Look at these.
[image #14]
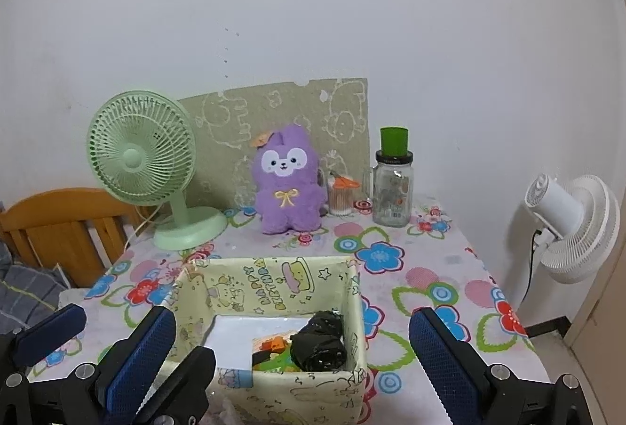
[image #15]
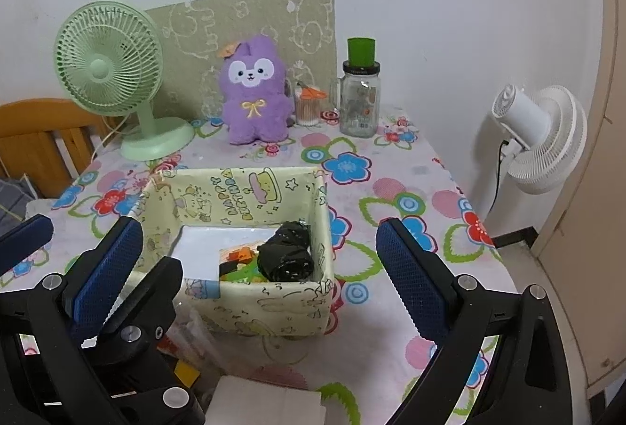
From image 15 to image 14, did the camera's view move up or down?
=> up
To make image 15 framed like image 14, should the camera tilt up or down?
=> up
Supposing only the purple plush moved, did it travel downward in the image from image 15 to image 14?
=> yes
